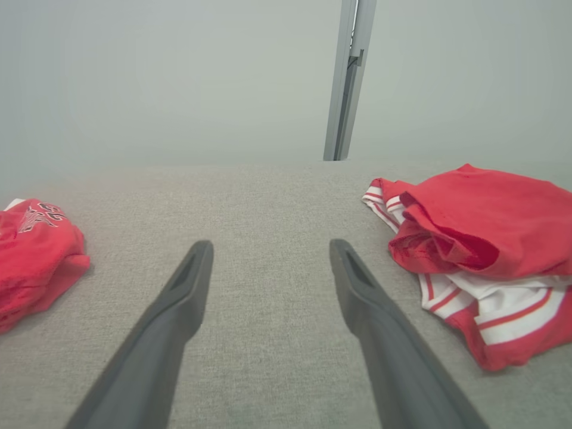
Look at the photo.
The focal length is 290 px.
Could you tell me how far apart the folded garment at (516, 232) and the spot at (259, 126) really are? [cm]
61.5 centimetres

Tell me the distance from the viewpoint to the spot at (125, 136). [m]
0.698 metres

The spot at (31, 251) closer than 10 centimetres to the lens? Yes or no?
no

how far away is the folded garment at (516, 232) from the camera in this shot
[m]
0.201 metres

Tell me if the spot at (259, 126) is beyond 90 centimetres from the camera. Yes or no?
no

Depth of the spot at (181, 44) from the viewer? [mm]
614 millimetres

